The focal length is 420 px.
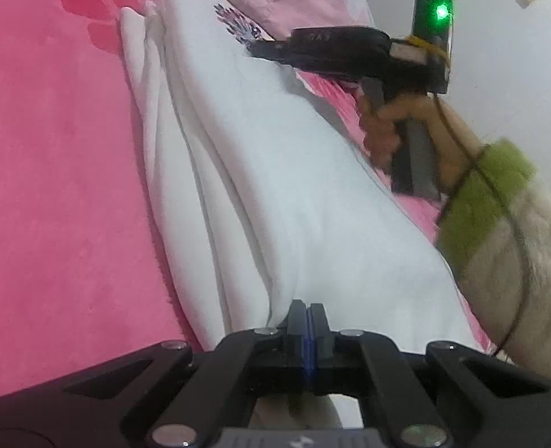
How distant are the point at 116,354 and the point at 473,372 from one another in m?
0.09

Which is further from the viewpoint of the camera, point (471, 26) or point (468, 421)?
point (471, 26)

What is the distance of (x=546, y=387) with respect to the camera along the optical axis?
68 millimetres

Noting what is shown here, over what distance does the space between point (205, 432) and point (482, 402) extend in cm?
5.0

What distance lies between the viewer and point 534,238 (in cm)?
28.7

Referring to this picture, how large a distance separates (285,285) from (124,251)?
56 mm

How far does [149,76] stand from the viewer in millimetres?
201

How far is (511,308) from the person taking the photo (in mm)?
294

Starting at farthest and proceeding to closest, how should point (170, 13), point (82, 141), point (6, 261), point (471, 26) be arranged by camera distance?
point (471, 26), point (170, 13), point (82, 141), point (6, 261)

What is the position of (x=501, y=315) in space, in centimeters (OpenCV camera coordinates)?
(18.1, 7.5, 30.1)

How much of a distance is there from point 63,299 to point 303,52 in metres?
0.30

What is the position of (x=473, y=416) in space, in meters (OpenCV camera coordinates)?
(0.036, 0.036, 0.066)

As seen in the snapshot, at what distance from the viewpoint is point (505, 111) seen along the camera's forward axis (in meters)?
1.52

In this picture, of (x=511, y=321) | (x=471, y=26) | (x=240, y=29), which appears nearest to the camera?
(x=511, y=321)

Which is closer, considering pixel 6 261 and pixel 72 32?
pixel 6 261

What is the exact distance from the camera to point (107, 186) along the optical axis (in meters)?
0.15

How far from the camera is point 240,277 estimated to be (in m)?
0.14

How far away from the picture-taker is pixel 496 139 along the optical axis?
1538 millimetres

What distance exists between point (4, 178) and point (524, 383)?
146 millimetres

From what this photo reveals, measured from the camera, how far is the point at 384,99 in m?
0.35

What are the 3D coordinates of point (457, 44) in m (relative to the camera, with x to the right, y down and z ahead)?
(0.809, -0.806, 1.652)

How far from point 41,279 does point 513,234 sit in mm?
318
